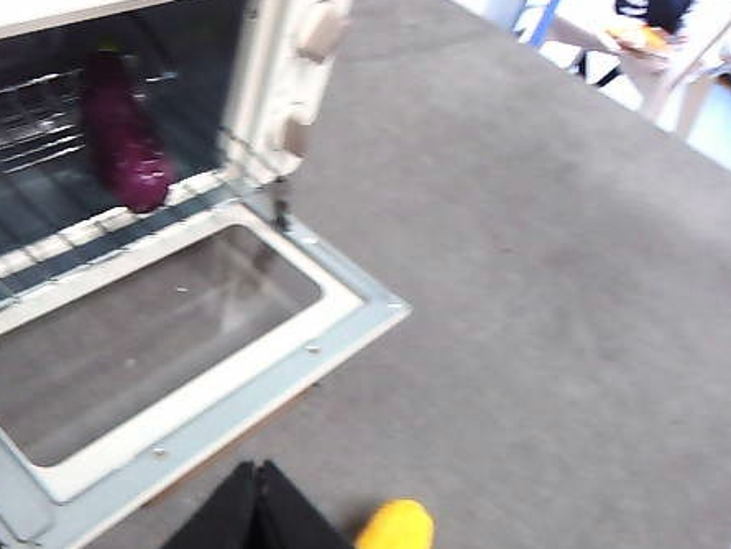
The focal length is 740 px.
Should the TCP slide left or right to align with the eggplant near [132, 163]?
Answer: left
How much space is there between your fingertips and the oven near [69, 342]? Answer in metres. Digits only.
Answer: 0.37
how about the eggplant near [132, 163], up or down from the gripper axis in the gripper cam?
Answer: up
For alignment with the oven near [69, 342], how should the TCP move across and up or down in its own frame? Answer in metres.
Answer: left by 0.12, down by 0.10
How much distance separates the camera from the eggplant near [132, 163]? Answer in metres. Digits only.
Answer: 0.45
